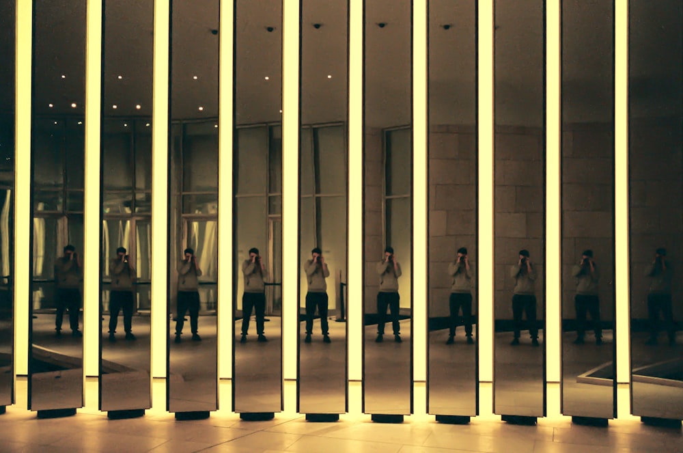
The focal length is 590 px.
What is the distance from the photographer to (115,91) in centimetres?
707

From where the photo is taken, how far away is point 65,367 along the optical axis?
7.14 metres

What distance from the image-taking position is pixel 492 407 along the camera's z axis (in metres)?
7.10

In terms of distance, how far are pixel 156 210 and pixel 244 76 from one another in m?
2.08

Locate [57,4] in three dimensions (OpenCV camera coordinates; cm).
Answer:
(-345, -269, 712)

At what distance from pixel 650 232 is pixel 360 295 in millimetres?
3430

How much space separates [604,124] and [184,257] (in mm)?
5138

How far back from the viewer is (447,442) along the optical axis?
6.07 m

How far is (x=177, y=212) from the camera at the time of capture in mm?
6961

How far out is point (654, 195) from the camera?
22.0 feet

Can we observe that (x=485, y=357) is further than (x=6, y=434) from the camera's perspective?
Yes

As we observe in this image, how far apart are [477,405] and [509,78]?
12.5ft

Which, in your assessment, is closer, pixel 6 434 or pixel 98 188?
pixel 6 434

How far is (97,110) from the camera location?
25.5ft

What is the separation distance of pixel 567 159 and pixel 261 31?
3.92m

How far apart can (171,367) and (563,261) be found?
473 cm

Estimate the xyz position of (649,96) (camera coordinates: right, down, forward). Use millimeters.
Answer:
(3542, -1494, 6754)

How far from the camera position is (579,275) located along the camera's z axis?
6758 millimetres

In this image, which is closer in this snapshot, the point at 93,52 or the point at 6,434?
the point at 6,434

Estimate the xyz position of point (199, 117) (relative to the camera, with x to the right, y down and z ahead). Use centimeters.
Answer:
(-170, -130, 704)

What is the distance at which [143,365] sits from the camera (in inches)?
273
